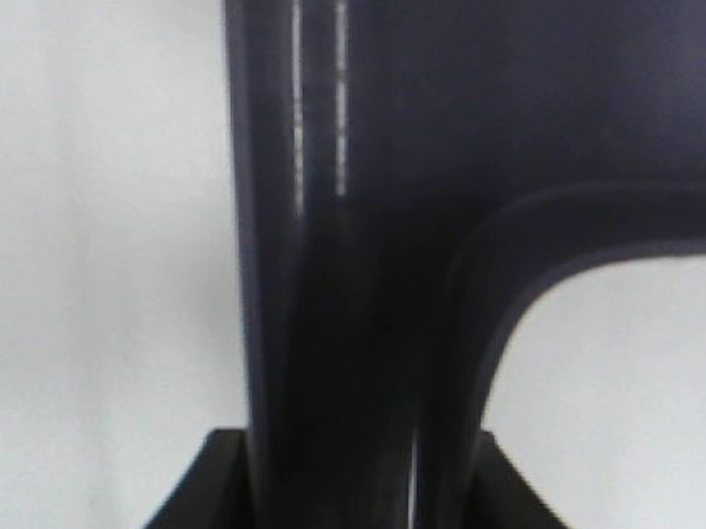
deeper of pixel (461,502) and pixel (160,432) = Pixel (160,432).
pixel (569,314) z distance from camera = 7.2 inches.
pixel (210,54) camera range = 6.3 inches.
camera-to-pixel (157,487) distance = 7.3 inches.
